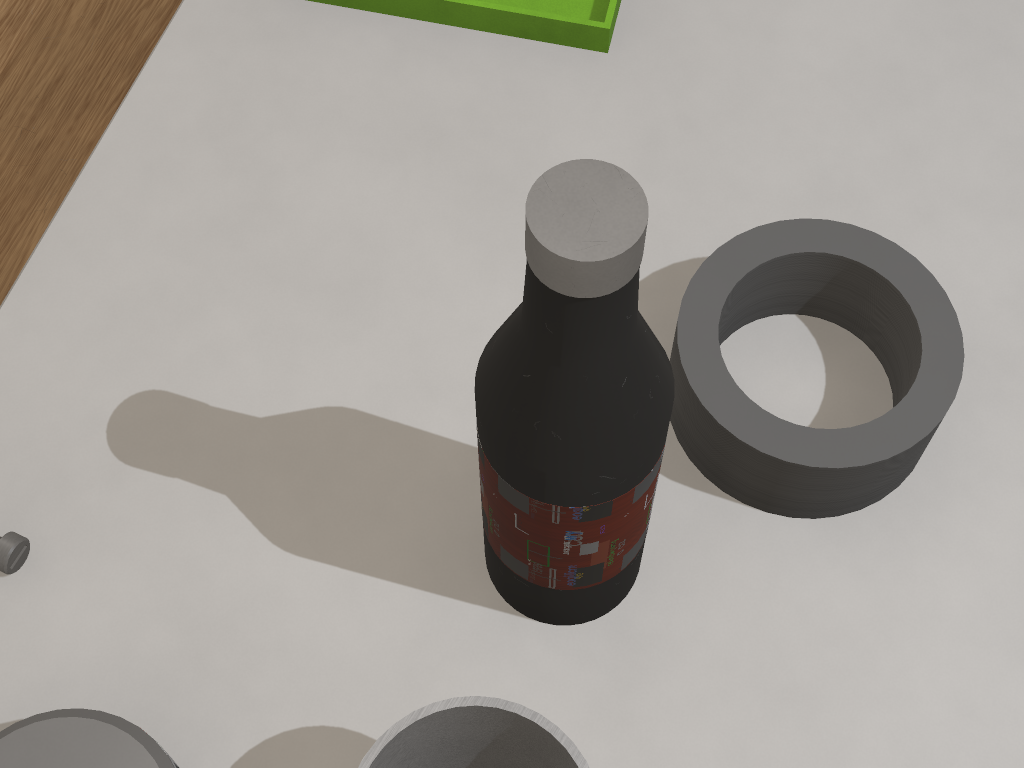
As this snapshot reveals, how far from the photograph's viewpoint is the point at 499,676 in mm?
538

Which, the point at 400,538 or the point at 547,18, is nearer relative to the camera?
the point at 400,538

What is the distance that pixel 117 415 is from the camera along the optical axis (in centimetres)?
58.8

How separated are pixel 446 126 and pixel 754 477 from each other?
220 millimetres

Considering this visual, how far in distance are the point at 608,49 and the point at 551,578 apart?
27.9cm

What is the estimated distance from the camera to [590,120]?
0.655 meters

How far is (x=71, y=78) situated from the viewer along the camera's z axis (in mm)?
1427

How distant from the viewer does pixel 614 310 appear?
1.227ft

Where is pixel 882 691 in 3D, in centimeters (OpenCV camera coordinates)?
(13.5, 11.2, 53.5)

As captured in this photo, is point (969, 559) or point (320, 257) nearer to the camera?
point (969, 559)

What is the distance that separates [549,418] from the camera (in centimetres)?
41.0

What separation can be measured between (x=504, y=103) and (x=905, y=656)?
296 mm

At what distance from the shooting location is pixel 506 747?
18.42 inches

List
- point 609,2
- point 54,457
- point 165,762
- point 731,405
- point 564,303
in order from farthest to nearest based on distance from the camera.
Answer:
point 609,2 → point 54,457 → point 731,405 → point 165,762 → point 564,303

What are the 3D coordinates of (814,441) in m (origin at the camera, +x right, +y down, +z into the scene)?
(0.109, 0.021, 0.528)

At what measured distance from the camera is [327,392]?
59.2 cm

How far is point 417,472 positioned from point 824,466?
0.158m

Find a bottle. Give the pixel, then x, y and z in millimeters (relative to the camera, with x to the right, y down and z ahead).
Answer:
(573, 404), at (17, 6, 405)
